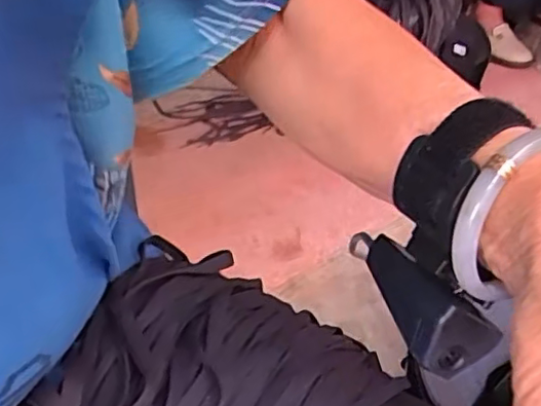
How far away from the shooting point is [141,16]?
0.281 meters

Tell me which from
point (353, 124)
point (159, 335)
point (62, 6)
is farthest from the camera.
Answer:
point (159, 335)

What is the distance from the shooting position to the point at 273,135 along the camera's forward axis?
4.236 ft

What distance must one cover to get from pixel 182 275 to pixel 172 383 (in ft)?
0.256

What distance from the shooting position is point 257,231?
3.535 ft

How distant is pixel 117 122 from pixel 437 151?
0.142 metres

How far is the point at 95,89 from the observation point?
0.930 feet

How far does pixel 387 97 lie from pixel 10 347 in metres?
0.175

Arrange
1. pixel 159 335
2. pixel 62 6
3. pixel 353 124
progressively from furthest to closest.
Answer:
pixel 159 335, pixel 353 124, pixel 62 6

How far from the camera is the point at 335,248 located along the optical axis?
1.039 meters

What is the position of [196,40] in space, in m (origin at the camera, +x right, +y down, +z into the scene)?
(-0.031, -0.070, 0.298)

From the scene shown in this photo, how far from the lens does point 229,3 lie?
290 mm

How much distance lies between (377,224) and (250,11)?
828mm

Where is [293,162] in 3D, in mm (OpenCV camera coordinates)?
(44, -74, 1236)

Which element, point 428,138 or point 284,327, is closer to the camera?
point 428,138

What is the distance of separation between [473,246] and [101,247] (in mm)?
176

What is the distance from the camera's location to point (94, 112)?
0.947 feet

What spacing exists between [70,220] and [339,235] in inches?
31.09

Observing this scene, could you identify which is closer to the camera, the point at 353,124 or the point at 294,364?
the point at 353,124

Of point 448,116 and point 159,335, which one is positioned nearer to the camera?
point 448,116

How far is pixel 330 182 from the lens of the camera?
3.827ft

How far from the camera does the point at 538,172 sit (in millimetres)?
205

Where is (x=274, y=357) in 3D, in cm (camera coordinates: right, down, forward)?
(0.2, 7.5, 31.5)
